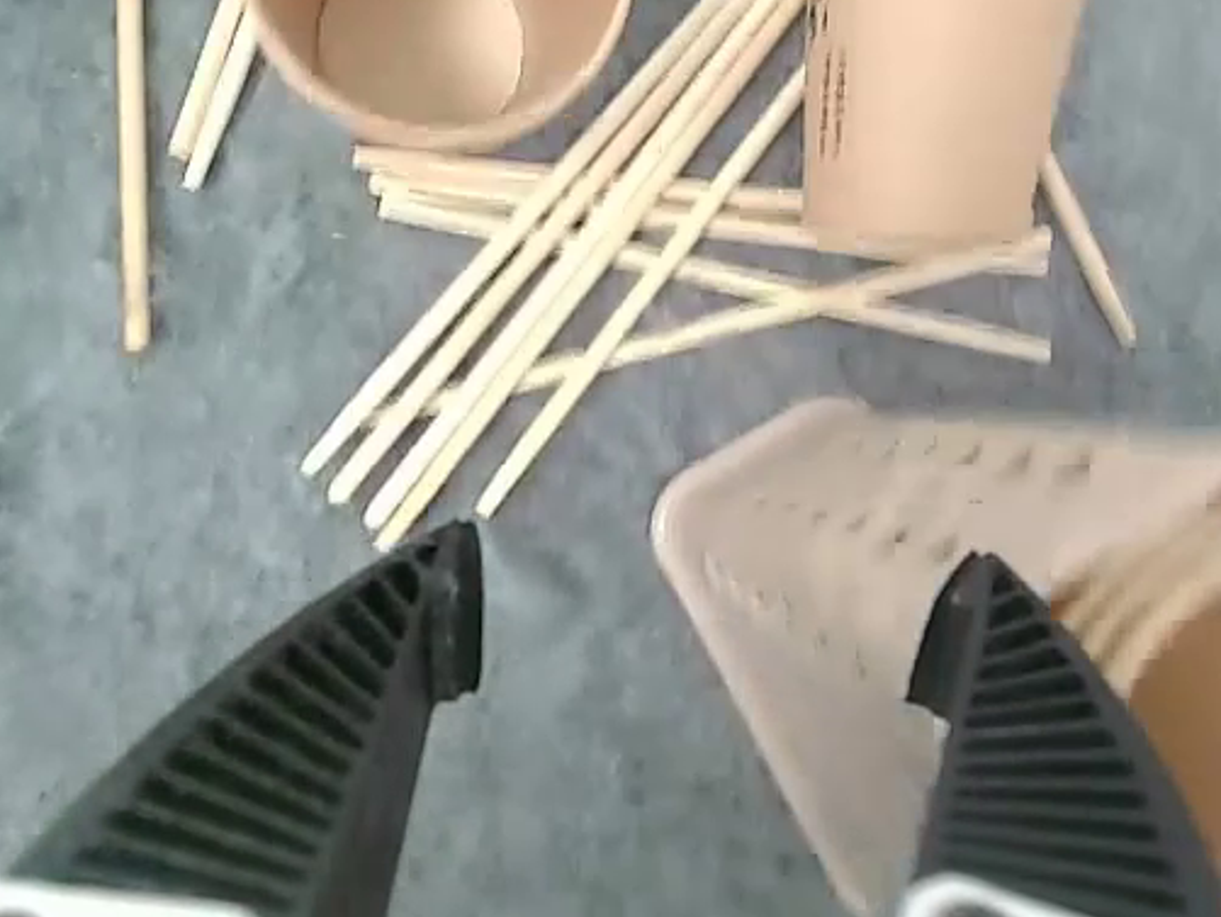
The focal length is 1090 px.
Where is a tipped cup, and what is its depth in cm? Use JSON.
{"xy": [957, 35], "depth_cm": 23.9}
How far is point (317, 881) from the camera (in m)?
0.081
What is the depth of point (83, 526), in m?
0.274
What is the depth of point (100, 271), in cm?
27.4
